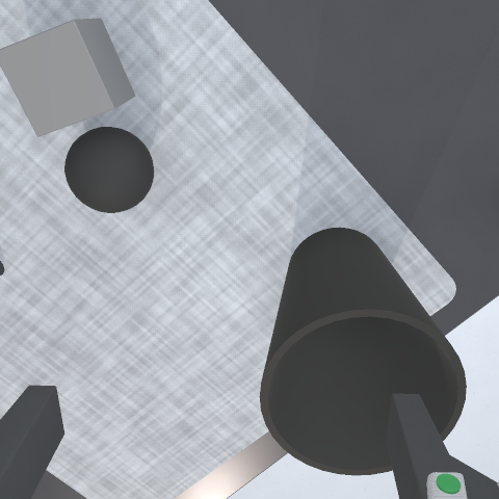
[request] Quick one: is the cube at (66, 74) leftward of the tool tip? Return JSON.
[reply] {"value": true}
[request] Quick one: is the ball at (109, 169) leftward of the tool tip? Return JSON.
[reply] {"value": true}
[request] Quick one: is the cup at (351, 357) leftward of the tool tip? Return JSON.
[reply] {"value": false}
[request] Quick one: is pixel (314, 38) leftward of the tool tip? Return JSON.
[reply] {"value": false}
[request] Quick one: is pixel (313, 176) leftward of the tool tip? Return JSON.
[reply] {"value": false}
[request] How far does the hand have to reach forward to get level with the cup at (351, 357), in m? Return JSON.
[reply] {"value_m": 0.120}
